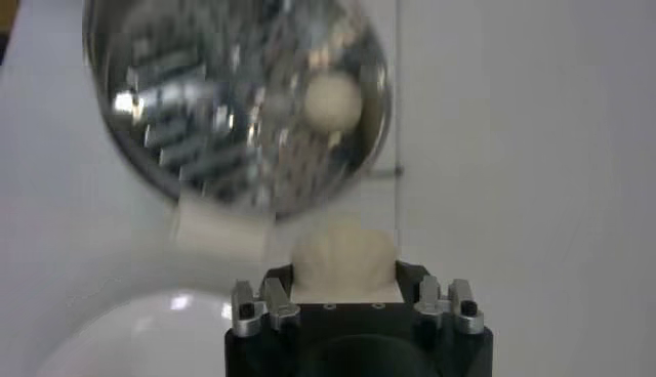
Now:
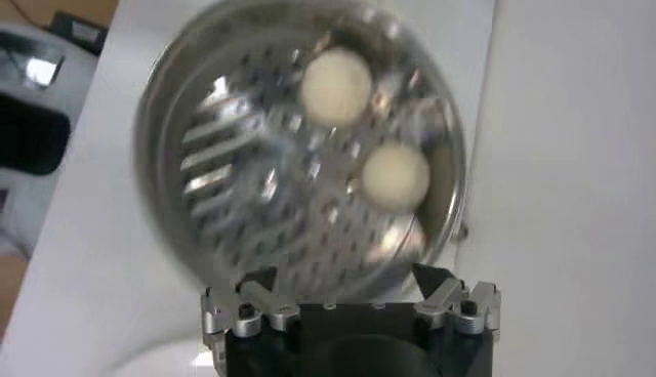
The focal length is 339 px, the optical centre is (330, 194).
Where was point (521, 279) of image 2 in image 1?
[452, 205]
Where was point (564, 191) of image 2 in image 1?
[474, 126]
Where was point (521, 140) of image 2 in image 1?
[435, 88]
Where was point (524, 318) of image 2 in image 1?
[459, 237]
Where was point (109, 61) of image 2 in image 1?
[25, 20]
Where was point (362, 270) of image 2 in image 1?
[315, 186]
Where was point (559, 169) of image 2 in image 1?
[468, 109]
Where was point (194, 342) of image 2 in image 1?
[155, 293]
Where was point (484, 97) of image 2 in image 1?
[400, 58]
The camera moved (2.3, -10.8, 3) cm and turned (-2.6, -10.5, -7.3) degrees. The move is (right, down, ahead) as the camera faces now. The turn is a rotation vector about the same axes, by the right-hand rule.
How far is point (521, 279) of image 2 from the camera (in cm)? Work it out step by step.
Match in image 1: (452, 205)
Lens distortion: small
Corrected for the turn = (452, 205) rotated by (2.6, 10.5, 7.3) degrees = (526, 211)
Disparity in y = 211 - 279 = -68 px
Pixels from centre = 211 - 194 = 17 px
Depth = (focal length * move down - pixels from centre * move ahead) / disparity = (339 * (-10.8) - 17 * 3) / (-68) = (-3661.2 - 51) / (-68) = -3712.2 / (-68) = 54.6 cm
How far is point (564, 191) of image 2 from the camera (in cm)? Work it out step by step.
Match in image 1: (474, 126)
Lens distortion: small
Corrected for the turn = (474, 126) rotated by (2.6, 10.5, 7.3) degrees = (566, 127)
Disparity in y = 127 - 191 = -64 px
Pixels from centre = 127 - 194 = -67 px
Depth = (focal length * move down - pixels from centre * move ahead) / disparity = (339 * (-10.8) - (-67) * 3) / (-64) = (-3661.2 - (-201)) / (-64) = -3460.2 / (-64) = 54.1 cm
